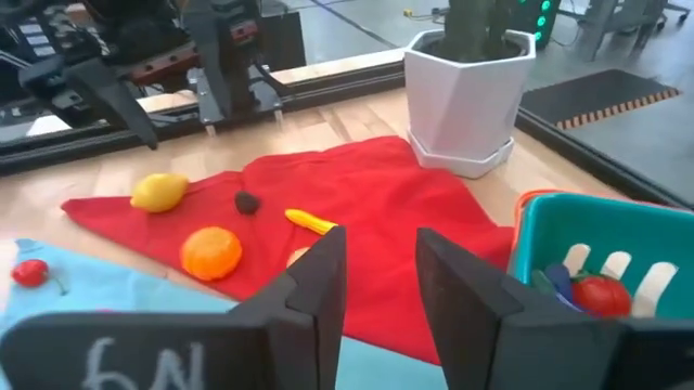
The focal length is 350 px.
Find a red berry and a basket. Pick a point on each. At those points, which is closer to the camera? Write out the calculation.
Red berry: pixel (29, 271), depth: about 32.4 cm
Basket: pixel (634, 234), depth: about 25.5 cm
Comparison: 25.5 < 32.4
Closer: basket
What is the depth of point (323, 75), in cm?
64.6
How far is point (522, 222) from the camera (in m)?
0.228
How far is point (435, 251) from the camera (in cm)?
8.8
